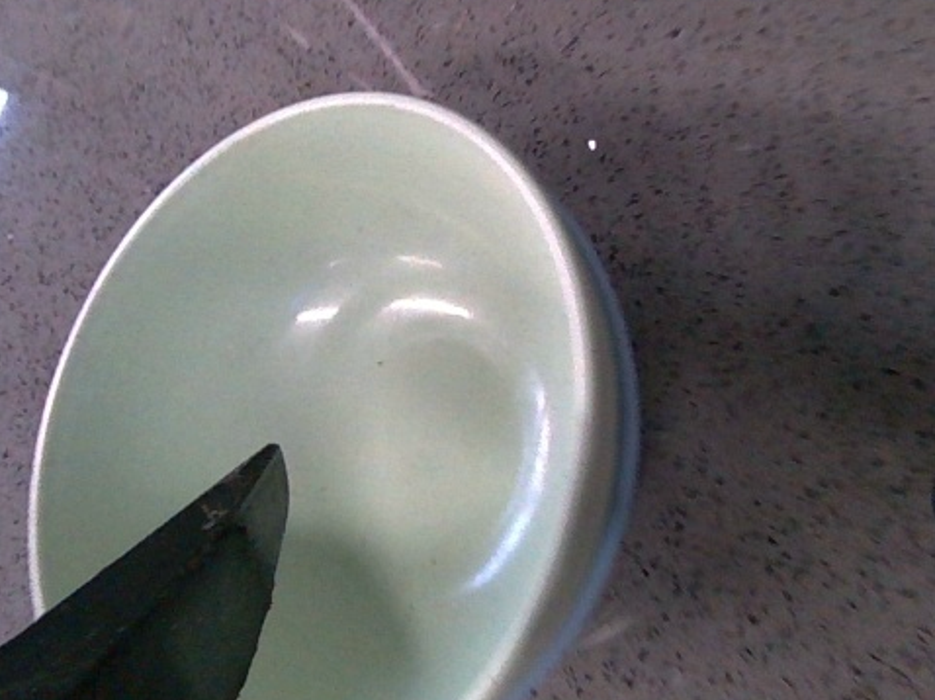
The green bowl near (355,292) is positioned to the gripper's left.
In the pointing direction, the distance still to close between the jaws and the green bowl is 116 millimetres.
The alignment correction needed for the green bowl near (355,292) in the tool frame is 58 millimetres to the left and 41 millimetres down.
